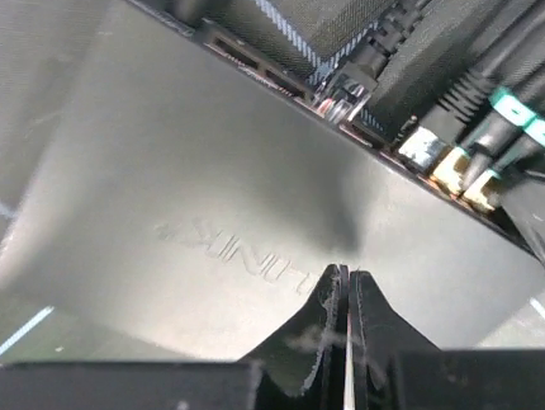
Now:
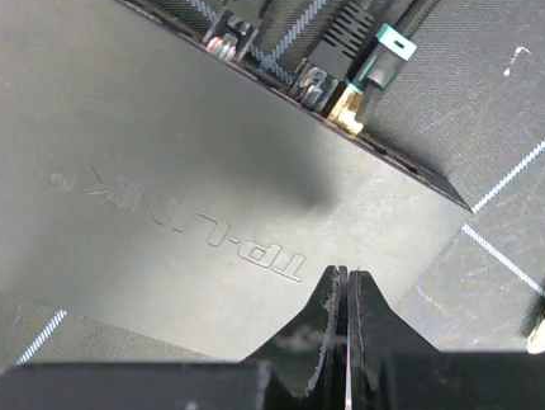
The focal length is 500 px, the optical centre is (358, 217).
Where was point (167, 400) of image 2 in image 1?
on the gripper
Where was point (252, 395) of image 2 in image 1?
on the gripper
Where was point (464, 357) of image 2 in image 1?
on the gripper
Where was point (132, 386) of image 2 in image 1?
on the gripper
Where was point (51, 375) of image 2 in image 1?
on the gripper
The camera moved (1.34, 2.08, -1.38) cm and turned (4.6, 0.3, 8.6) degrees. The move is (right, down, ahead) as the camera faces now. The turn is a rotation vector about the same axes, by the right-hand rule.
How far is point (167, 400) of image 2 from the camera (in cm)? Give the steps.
Same point in image 1: it moves with the camera, so can't triangulate
Depth by eye ≈ 3.2 cm
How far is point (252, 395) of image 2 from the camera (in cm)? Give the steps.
Same point in image 1: it moves with the camera, so can't triangulate
Depth by eye ≈ 3.3 cm
